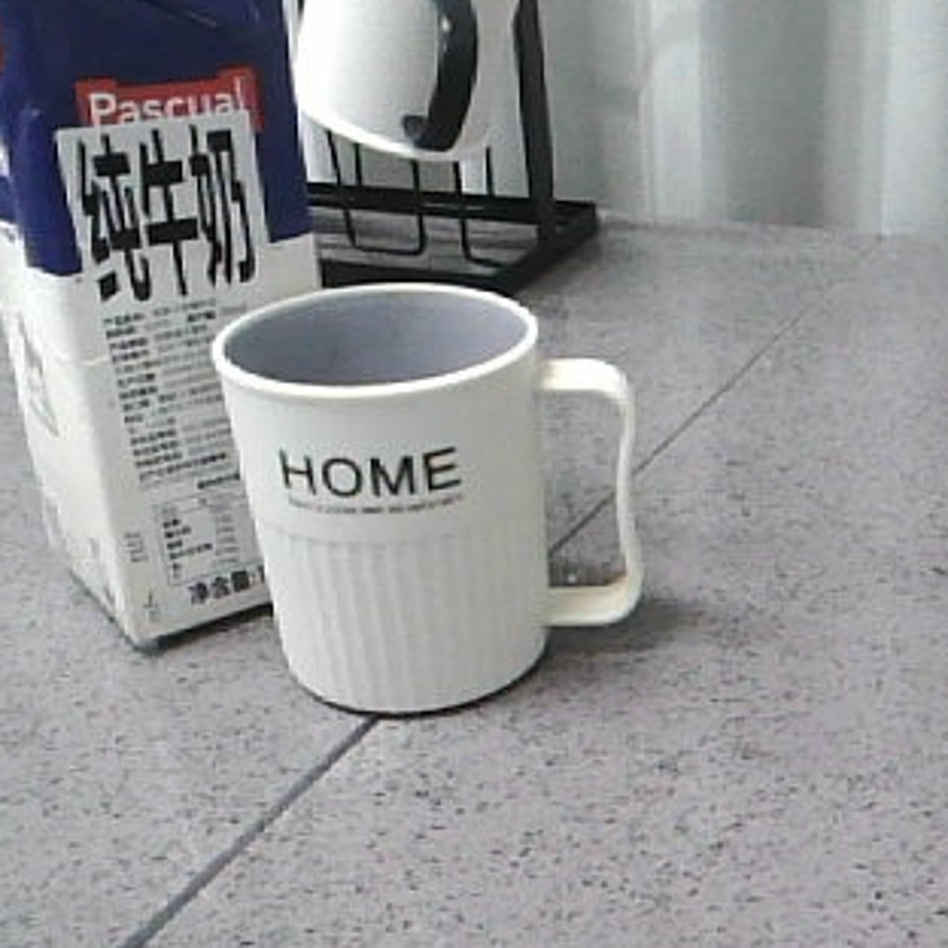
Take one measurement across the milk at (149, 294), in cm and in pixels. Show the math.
Actual size ≈ 8.6 cm
Opposite edges: (4, 321), (318, 264)
Size in pixels = √((318 - 4)² + (321 - 264)²) = 319 px
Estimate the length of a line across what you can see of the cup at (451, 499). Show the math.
Actual size ≈ 11.7 cm
Opposite edges: (400, 284), (497, 692)
Size in pixels = √((497 - 400)² + (692 - 284)²) = 419 px
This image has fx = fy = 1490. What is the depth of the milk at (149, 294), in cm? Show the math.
Depth = focal length × actual size / size in pixels = 1490 × 8.6 / 319 = 40.2 cm
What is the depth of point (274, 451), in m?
0.371
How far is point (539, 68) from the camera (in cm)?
72.1
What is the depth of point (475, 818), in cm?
37.0
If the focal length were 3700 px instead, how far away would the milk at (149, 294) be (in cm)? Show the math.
Depth = focal length × actual size / size in pixels = 3700 × 8.6 / 319 = 99.7 cm
